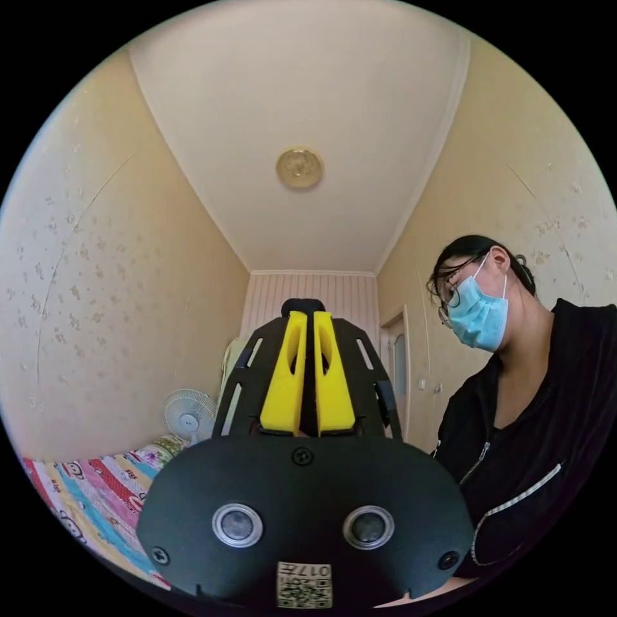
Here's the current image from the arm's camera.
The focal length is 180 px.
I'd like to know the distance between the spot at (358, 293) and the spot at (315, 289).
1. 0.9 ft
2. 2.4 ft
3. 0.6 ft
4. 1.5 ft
2. 2.4 ft
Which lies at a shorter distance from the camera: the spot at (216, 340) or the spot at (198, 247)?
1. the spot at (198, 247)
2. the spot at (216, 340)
1. the spot at (198, 247)
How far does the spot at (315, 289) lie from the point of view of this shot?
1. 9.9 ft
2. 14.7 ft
1. 9.9 ft
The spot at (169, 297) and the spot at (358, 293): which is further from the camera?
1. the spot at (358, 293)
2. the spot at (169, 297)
1. the spot at (358, 293)
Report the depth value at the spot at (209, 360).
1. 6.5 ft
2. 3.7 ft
1. 6.5 ft
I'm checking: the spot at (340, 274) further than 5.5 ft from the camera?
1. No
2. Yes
2. Yes
